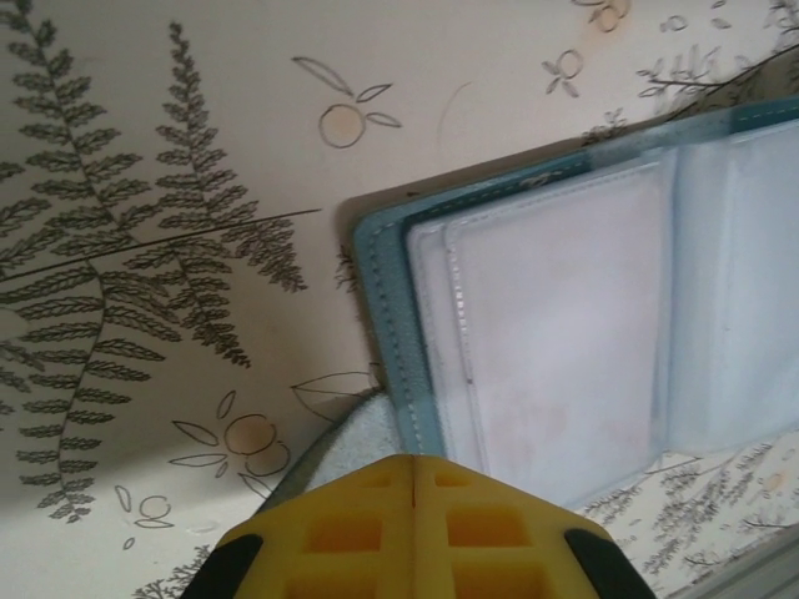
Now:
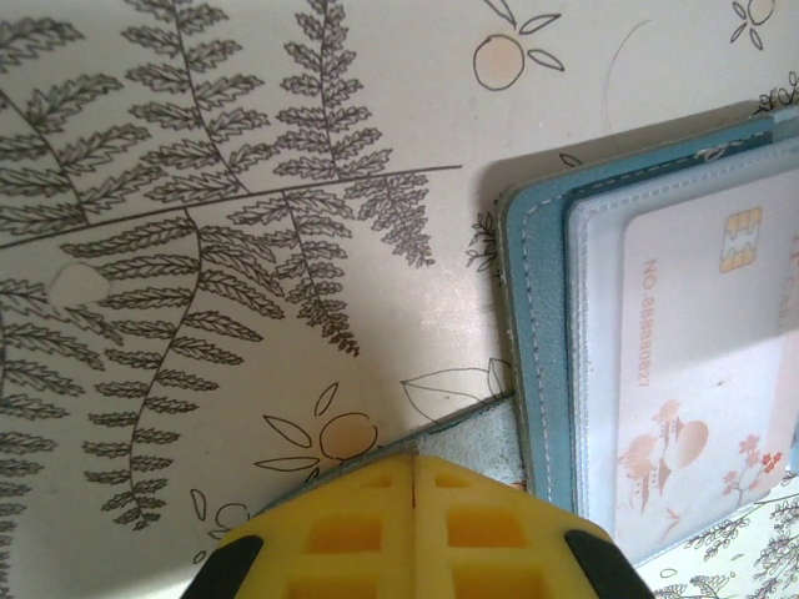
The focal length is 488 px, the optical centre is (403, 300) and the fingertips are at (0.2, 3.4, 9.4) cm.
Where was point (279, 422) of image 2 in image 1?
[186, 426]
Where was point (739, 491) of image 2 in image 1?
[609, 464]
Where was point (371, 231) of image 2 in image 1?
[248, 266]
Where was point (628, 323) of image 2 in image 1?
[472, 322]
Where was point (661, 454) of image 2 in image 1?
[522, 434]
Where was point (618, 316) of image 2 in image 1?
[461, 316]
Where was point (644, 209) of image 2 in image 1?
[477, 228]
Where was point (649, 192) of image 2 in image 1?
[478, 218]
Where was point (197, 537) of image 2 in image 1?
[125, 526]
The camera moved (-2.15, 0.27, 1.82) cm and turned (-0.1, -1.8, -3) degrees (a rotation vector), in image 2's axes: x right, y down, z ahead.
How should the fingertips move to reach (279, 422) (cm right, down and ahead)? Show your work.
Match in image 1: (186, 426)
Lens distortion: small
With the camera's turn undone = (186, 426) rotated by (0.1, 1.8, 3) degrees = (198, 412)
Disparity in x = 198 - 279 = -81 px
Pixels from centre = 198 - 403 = -205 px
Depth = (focal length × move right - pixels from centre × move ahead) / disparity = (488 × (-2.15) - (-205) × 1.82) / (-81) = (-1049.2 - (-373.1)) / (-81) = -676.1 / (-81) = 8.3 cm
Right of the camera = (x - centre x) × depth / focal length = (279 - 403) × 8.3 / 488 = -2.1 cm
Down from the camera = (y - centre y) × depth / focal length = (422 - 300) × 8.3 / 488 = 2.1 cm
From the fingertips = (right, down, depth) - fingertips = (-2.1, 2.1, 8.3) - (0.2, 3.4, 9.4) = (-2.3, -1.3, -1.1) cm
Between the fingers? maybe
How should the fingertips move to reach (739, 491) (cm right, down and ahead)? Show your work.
Match in image 1: (609, 464)
Lens distortion: small
With the camera's turn undone = (609, 464) rotated by (0.1, 1.8, 3) degrees = (618, 476)
Disparity in x = 618 - 739 = -121 px
Pixels from centre = 618 - 403 = 215 px
Depth = (focal length × move right - pixels from centre × move ahead) / disparity = (488 × (-2.15) - 215 × 1.82) / (-121) = (-1049.2 - 391.3) / (-121) = -1440.5 / (-121) = 11.9 cm
Right of the camera = (x - centre x) × depth / focal length = (739 - 403) × 11.9 / 488 = 8.2 cm
Down from the camera = (y - centre y) × depth / focal length = (491 - 300) × 11.9 / 488 = 4.7 cm
From the fingertips = (right, down, depth) - fingertips = (8.2, 4.7, 11.9) - (0.2, 3.4, 9.4) = (8.0, 1.3, 2.5) cm
Between the fingers? no
